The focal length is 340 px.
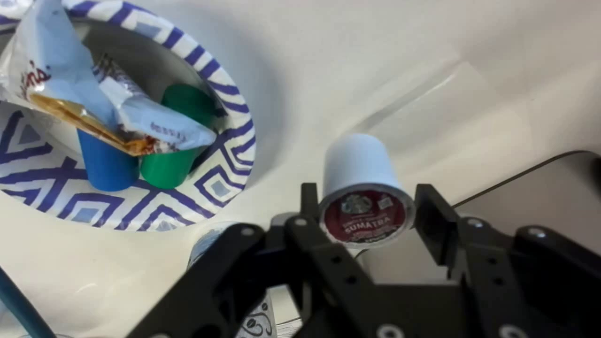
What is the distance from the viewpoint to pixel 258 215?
0.943ft

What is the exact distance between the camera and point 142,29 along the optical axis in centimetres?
14.3

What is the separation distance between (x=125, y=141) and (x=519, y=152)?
276mm

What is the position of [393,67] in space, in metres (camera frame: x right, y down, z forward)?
(0.055, -0.062, 0.208)

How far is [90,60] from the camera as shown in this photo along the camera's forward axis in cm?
15.2

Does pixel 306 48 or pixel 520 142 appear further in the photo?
pixel 520 142

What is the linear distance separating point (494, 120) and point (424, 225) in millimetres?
139

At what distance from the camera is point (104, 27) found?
0.169 m

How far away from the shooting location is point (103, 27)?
0.169 m

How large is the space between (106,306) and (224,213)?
195 millimetres

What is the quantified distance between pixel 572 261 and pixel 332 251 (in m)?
0.071

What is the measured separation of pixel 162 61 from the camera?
18.6cm

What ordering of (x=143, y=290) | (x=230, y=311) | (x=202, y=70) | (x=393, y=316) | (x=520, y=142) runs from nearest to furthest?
1. (x=393, y=316)
2. (x=230, y=311)
3. (x=202, y=70)
4. (x=520, y=142)
5. (x=143, y=290)

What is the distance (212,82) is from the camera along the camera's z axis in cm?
16.3

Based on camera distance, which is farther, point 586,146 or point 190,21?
point 586,146

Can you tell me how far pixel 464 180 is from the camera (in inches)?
11.31

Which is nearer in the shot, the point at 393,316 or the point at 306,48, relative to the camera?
the point at 393,316

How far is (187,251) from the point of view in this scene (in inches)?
12.20

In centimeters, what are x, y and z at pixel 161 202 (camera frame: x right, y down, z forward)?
(-9.5, 2.2, 23.1)

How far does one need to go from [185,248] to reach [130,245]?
46 millimetres

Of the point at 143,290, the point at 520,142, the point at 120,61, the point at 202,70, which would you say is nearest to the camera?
the point at 202,70

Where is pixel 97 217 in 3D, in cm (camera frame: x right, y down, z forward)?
(-13.1, 3.0, 22.0)

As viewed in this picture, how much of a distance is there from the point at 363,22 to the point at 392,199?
0.098 metres
